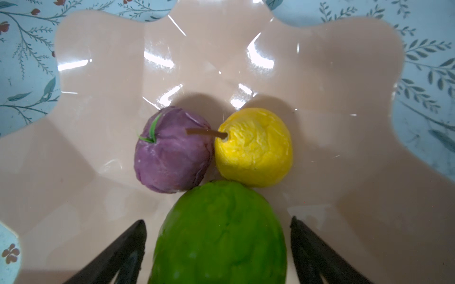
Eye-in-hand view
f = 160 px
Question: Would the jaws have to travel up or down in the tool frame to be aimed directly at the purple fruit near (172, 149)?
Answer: up

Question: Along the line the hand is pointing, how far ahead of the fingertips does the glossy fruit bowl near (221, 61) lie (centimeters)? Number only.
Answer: 7.5

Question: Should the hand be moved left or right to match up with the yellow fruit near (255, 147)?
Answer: right

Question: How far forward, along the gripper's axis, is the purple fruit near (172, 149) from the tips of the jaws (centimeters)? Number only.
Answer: 1.8

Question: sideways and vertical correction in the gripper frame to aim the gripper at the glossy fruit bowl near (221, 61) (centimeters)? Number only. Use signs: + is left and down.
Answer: -0.4, -8.1

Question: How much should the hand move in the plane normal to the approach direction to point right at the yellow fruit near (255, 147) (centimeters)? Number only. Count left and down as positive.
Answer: -2.1, -4.4

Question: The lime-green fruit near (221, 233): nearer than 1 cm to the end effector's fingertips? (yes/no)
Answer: no

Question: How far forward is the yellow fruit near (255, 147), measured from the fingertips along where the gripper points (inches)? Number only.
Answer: 0.5

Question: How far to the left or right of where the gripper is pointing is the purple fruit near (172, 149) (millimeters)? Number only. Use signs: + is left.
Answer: 26

